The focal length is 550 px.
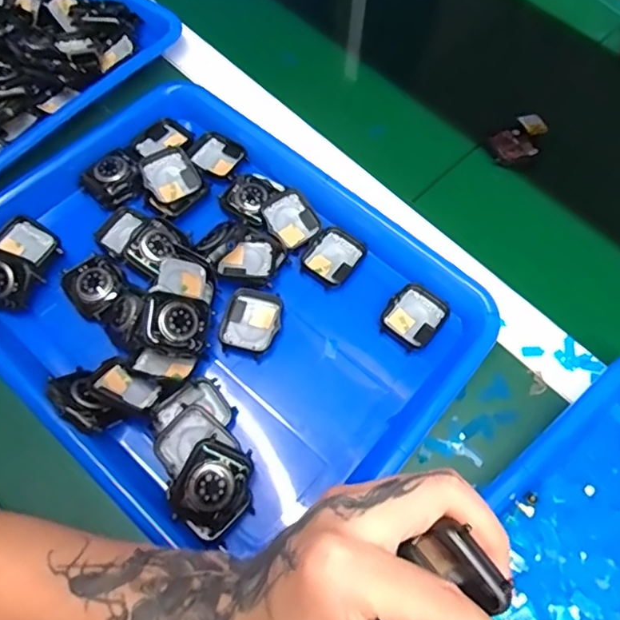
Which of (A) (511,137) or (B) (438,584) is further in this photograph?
(A) (511,137)

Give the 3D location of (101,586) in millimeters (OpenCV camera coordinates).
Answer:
(-91, 121, 261)

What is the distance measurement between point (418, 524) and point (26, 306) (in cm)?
30.2

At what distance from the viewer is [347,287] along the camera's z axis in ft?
1.309

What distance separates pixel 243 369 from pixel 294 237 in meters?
0.107

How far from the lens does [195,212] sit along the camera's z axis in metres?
0.421

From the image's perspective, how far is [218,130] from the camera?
17.76 inches

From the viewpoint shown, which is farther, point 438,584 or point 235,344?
point 235,344

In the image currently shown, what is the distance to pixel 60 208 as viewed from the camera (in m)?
0.428

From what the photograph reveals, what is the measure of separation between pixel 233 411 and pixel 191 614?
5.21 inches

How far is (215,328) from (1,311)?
0.150 m

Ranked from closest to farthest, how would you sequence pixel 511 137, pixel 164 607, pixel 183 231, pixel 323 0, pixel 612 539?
1. pixel 164 607
2. pixel 612 539
3. pixel 183 231
4. pixel 511 137
5. pixel 323 0

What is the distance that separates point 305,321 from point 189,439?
4.21 inches

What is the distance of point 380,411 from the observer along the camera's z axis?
0.365 m

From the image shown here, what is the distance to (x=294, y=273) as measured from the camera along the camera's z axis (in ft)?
1.320

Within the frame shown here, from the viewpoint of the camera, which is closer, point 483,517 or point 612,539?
point 483,517

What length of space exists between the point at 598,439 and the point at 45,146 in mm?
457

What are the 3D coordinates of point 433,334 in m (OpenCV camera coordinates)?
(0.086, 0.016, 0.383)

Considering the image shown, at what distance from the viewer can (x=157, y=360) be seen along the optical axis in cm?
37.3

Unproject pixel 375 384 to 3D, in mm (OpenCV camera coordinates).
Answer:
(44, 49, 373)

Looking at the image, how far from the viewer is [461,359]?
0.360 meters

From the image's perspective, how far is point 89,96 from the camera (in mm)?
445

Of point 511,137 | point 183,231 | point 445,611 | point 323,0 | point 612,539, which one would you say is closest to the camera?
point 445,611
